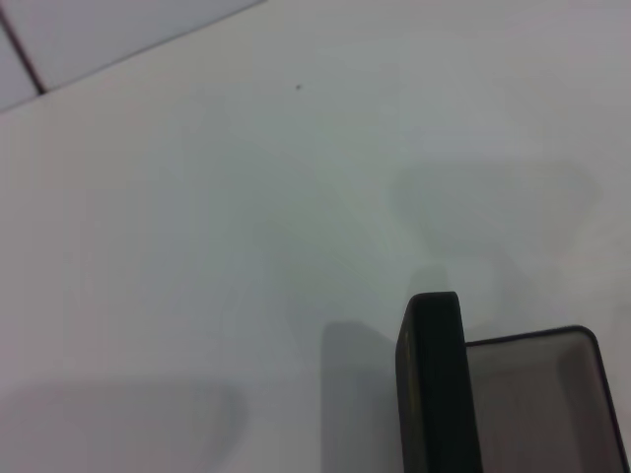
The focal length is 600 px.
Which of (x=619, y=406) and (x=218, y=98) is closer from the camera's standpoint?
(x=619, y=406)

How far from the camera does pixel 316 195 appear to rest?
32.0cm

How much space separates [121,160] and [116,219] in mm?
37

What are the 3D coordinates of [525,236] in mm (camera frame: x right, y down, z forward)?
(112, -2, 311)

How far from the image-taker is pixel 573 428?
0.263m

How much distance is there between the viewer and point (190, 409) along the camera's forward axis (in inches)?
10.59

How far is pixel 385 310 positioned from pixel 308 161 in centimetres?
9.5

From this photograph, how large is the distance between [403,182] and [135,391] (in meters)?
0.171

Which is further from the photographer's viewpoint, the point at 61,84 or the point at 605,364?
the point at 61,84

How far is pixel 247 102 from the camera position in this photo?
0.346 m

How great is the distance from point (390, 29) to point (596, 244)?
0.177 meters

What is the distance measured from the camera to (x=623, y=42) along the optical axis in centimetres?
37.4

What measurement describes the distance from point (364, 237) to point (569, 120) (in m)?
0.142

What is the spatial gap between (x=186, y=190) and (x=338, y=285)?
0.096 meters

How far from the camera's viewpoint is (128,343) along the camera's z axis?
0.282 meters

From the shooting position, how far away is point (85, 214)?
1.024 feet

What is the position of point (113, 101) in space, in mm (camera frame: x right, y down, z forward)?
(-111, -79, 345)

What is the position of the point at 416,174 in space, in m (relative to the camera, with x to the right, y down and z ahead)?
(0.058, -0.035, 0.327)

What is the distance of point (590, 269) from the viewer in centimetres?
30.3

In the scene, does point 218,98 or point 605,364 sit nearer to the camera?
point 605,364

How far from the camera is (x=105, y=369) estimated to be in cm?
27.7
